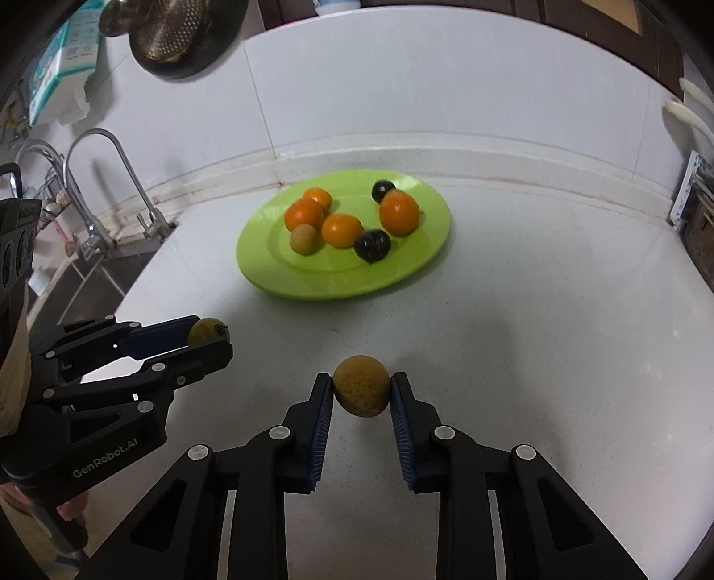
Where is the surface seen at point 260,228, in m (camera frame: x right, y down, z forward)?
(-0.113, -0.088, 0.286)

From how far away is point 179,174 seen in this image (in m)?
0.39

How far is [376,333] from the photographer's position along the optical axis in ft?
0.65

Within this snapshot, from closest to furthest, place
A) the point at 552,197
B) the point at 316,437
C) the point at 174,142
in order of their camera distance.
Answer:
the point at 316,437 < the point at 552,197 < the point at 174,142

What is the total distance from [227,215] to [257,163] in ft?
0.32

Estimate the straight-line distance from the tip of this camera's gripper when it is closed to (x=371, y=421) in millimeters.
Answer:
45

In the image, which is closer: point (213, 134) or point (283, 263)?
point (283, 263)

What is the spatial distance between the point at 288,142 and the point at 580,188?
1.463 feet

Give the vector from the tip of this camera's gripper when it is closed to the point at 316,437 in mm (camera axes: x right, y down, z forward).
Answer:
(-15, 5, -49)

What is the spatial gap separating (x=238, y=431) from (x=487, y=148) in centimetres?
41.4

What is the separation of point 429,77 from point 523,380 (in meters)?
0.34

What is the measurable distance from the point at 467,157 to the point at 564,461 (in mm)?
354

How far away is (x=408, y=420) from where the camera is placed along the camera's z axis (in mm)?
82

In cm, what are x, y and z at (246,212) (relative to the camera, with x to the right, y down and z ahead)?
(-16.5, -13.6, 35.5)

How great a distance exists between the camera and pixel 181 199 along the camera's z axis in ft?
1.39

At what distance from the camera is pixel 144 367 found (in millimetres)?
94

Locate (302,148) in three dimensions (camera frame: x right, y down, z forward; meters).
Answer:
(-0.086, -0.233, 0.351)

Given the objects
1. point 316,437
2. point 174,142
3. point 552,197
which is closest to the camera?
point 316,437

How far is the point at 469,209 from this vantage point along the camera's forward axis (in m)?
0.28

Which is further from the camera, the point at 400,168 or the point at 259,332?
the point at 400,168

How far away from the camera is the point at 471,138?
0.30 m

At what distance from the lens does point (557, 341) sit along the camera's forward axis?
17.0 cm

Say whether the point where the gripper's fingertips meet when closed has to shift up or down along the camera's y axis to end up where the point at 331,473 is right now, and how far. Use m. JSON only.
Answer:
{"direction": "down", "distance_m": 0.062}

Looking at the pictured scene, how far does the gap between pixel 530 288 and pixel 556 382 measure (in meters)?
0.09

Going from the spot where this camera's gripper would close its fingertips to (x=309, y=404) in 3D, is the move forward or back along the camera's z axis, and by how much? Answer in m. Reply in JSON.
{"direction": "back", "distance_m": 0.033}

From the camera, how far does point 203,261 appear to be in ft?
0.97

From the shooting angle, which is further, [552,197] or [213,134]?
[213,134]
